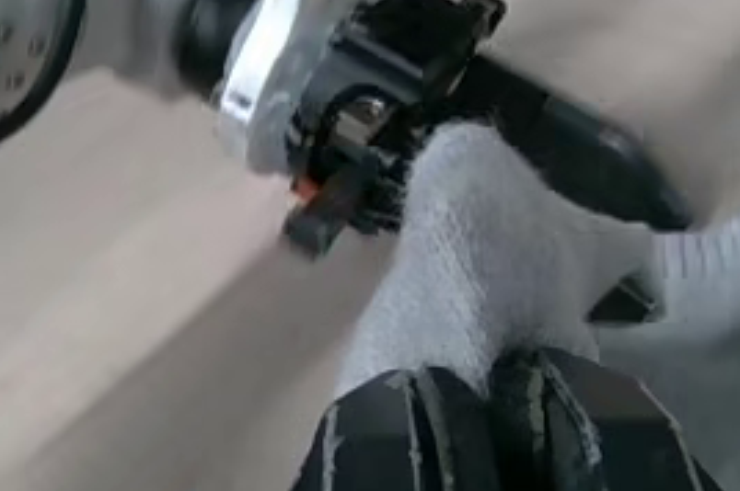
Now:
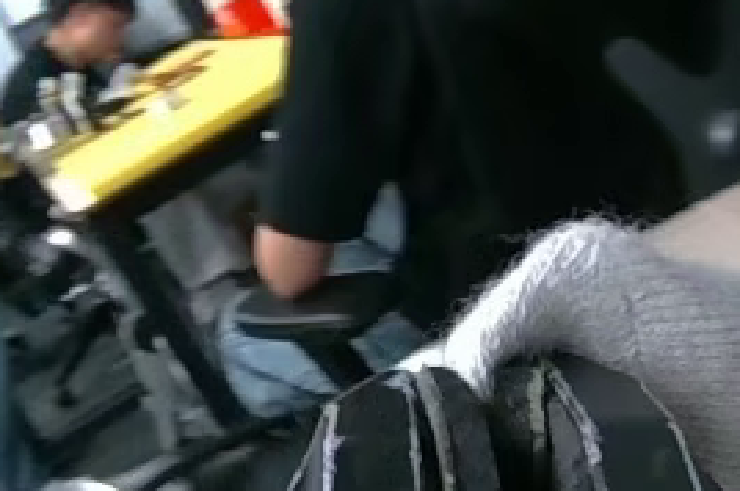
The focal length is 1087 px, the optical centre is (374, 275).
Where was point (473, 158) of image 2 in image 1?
out of view
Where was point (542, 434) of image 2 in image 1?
on the gripper
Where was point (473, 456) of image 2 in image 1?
on the gripper
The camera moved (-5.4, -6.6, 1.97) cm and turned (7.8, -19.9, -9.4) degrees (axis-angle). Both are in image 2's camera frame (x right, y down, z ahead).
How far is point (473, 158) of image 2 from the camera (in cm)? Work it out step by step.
Match in image 1: out of view, so can't triangulate
Depth ≈ 93.5 cm
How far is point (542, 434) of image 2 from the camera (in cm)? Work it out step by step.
Match in image 1: it moves with the camera, so can't triangulate
Depth ≈ 8.5 cm
